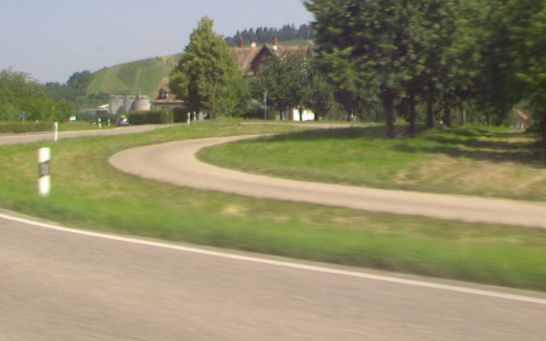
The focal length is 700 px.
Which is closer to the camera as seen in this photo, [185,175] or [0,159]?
[185,175]

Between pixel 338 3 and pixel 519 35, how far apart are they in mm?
7779

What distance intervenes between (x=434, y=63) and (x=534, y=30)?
669 centimetres

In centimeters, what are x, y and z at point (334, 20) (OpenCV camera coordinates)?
(264, -613, 2889)

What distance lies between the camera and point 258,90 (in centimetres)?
7989

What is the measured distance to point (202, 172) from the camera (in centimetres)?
2035

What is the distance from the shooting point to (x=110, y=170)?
66.5ft

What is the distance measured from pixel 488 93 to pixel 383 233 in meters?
14.0

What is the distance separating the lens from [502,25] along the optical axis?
22079 millimetres

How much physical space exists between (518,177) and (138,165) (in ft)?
38.9

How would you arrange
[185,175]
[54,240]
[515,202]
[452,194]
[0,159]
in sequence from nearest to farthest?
1. [54,240]
2. [515,202]
3. [452,194]
4. [185,175]
5. [0,159]

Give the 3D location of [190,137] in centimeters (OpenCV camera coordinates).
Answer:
(-451, -180, 3922)

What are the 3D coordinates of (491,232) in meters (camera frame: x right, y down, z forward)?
(3.19, 0.86, 9.99)

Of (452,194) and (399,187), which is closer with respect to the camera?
(452,194)

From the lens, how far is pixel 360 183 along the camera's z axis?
659 inches

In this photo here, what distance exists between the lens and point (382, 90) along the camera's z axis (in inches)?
1093

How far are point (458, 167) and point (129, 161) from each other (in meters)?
11.2

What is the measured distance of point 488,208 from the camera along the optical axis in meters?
13.0

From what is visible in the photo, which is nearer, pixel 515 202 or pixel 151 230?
pixel 151 230

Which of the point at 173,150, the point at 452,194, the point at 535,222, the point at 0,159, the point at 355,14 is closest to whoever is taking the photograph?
the point at 535,222

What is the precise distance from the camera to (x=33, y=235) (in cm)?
886

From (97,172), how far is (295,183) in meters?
5.70

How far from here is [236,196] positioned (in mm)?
14536
